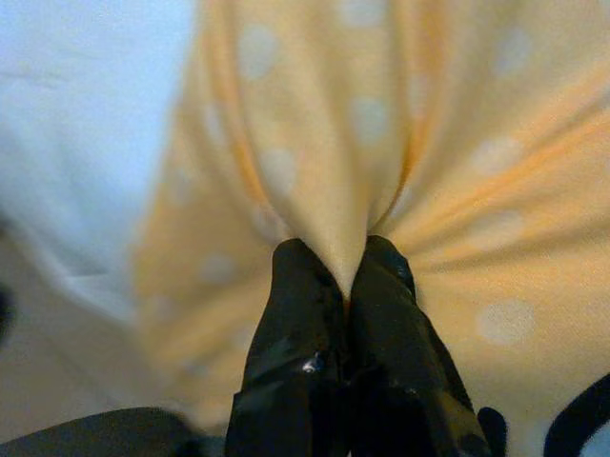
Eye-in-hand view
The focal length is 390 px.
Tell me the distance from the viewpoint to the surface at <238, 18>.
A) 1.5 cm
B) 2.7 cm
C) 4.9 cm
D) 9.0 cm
D
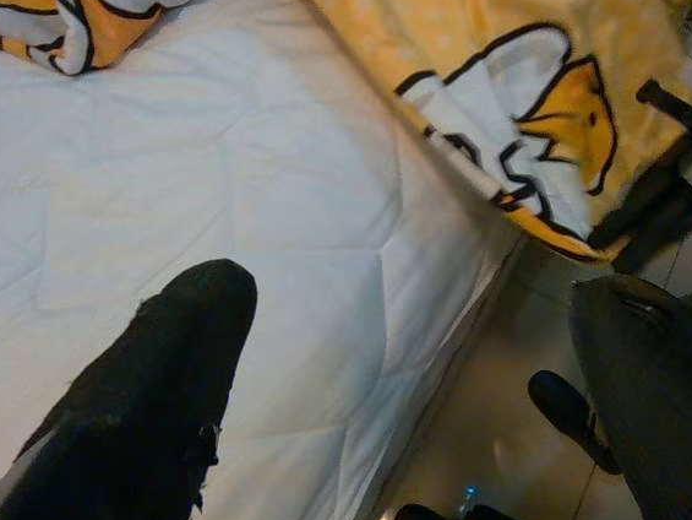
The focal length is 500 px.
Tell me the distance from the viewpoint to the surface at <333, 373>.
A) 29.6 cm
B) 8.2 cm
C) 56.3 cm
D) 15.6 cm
A
